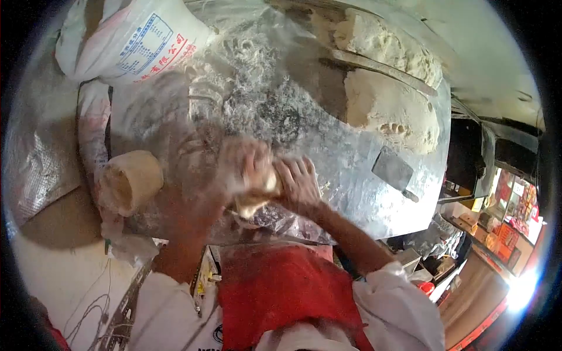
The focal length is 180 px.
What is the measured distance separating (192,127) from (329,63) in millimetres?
421

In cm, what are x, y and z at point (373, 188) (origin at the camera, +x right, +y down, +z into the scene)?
(32.5, 3.3, 53.8)

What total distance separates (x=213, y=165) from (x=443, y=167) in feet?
3.15

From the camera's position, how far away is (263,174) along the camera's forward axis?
0.39 meters

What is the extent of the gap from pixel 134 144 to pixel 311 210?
1.649 feet

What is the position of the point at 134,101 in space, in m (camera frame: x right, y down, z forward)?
(-0.423, -0.228, 0.375)

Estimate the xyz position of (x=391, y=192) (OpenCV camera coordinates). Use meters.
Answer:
(0.411, 0.051, 0.549)

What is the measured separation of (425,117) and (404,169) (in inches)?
8.49

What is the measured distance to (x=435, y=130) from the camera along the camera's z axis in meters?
0.41

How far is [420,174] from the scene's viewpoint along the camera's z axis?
556mm

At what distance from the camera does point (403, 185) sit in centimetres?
53.9

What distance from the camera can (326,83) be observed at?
43.6 cm

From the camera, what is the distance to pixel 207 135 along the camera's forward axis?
439mm

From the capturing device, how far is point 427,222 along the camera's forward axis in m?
0.64

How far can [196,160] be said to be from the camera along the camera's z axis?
17.88 inches

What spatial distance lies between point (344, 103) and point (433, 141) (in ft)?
1.14

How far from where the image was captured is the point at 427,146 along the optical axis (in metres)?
0.43
